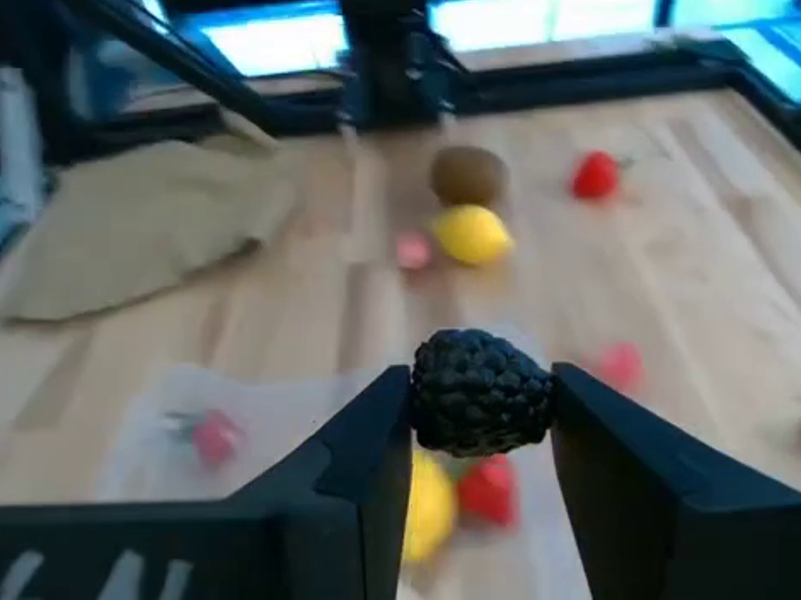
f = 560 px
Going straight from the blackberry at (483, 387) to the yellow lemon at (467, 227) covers 0.321m.
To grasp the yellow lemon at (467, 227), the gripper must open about 0.047m.
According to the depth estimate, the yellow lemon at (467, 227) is 0.412m from the camera.
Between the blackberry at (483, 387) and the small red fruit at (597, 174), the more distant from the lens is the small red fruit.
